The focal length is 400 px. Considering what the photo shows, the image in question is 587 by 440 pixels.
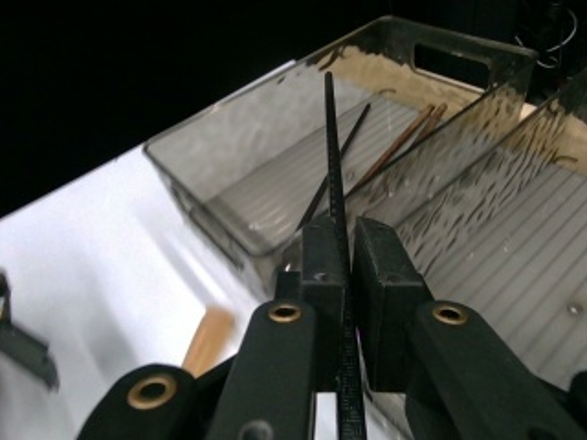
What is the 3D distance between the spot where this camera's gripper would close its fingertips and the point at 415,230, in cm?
11.6

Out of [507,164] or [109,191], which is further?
[109,191]

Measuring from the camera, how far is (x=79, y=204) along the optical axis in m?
0.39

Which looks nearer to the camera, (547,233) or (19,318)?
(547,233)

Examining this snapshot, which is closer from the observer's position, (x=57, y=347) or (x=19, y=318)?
(x=57, y=347)

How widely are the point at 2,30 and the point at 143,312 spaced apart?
0.37 m

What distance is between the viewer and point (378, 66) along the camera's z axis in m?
0.40

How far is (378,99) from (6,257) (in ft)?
1.24

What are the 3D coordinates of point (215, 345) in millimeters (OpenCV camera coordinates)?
(-48, 77, 246)

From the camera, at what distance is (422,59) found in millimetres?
408

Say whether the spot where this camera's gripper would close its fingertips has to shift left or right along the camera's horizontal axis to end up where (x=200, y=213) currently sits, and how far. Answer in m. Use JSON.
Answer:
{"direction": "left", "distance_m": 0.068}

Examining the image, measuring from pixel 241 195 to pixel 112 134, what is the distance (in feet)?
0.93

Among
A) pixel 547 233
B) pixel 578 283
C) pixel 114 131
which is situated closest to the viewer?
pixel 578 283

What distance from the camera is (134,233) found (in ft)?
1.12

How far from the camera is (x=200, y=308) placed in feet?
0.91

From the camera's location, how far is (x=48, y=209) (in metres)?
0.39

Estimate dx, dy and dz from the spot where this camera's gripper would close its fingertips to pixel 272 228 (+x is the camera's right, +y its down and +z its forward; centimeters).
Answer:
(-2.8, -0.2, 20.3)

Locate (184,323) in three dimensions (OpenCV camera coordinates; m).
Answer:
(-0.074, 0.070, 0.272)

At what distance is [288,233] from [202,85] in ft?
1.26

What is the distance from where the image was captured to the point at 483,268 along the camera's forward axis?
256 mm

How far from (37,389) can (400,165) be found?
27.1 centimetres

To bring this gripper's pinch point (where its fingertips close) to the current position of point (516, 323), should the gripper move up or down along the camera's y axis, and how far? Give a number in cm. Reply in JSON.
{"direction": "down", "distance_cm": 5.2}

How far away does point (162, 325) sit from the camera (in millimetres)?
274

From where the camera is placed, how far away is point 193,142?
0.32 m

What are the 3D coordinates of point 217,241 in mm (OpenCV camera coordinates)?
(-51, 14, 268)

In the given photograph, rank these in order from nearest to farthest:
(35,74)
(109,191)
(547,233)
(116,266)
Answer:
1. (547,233)
2. (116,266)
3. (109,191)
4. (35,74)

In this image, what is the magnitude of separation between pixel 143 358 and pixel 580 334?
0.26m
